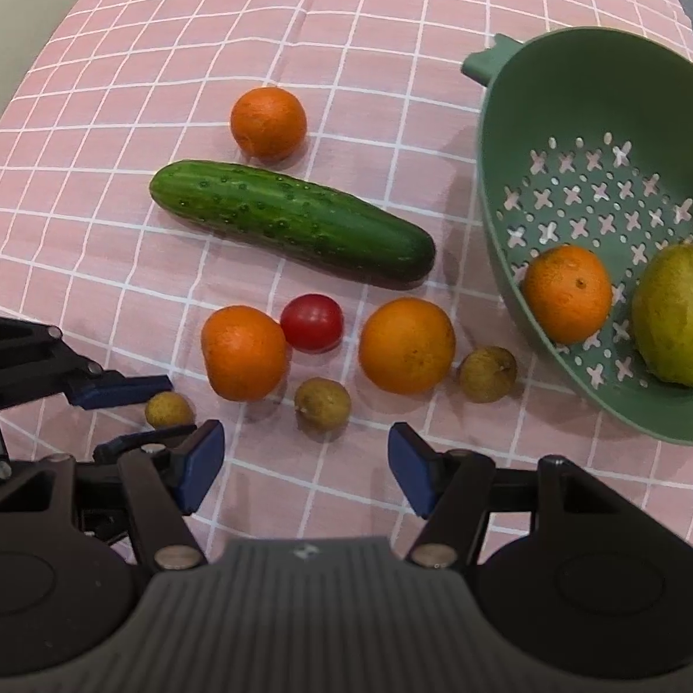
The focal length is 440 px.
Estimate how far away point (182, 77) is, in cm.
27.0
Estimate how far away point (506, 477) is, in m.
0.086
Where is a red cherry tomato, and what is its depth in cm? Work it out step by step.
Location: (312, 320)
Opposite edges: (280, 323), (343, 323)
Apparent span = 343 - 280 = 63 px
Physical span ≈ 2.9 cm
Distance from the camera = focal length · physical span / apparent span = 440 · 2.9 / 63 = 20.3 cm
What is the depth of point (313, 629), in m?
0.044
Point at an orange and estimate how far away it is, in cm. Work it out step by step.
Location: (408, 338)
Opposite edges: (398, 393), (416, 298)
Apparent span = √((416 - 398)² + (393 - 298)²) = 97 px
Physical span ≈ 4.2 cm
Distance from the camera = focal length · physical span / apparent span = 440 · 4.2 / 97 = 19.1 cm
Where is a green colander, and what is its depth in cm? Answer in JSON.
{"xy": [612, 147], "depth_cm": 19.8}
